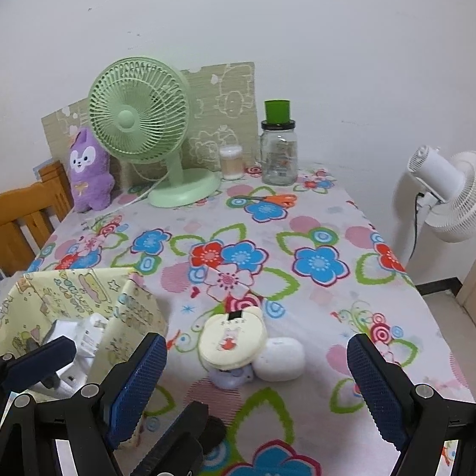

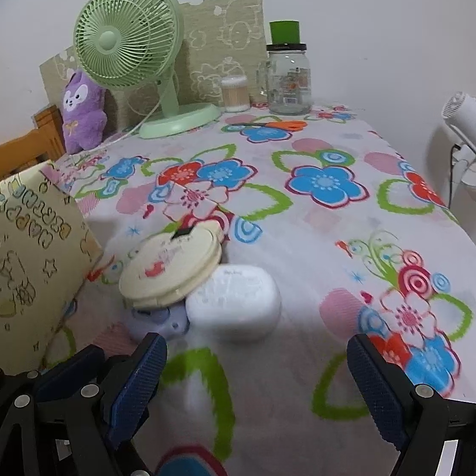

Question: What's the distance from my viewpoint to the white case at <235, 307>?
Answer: 0.133 m.

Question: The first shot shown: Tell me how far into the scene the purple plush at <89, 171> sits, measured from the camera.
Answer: 0.509 m.

